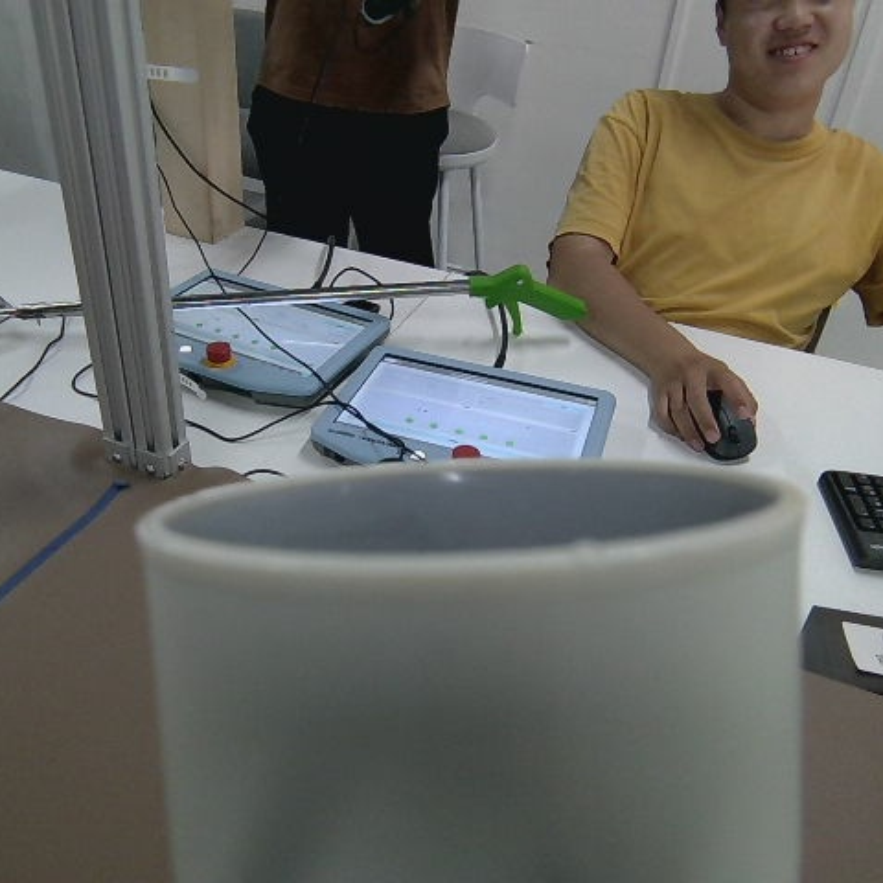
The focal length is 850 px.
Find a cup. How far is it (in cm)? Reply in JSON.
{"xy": [446, 672], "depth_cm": 10.5}
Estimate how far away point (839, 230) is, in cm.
122.8
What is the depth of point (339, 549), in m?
0.194
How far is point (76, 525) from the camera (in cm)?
65.6
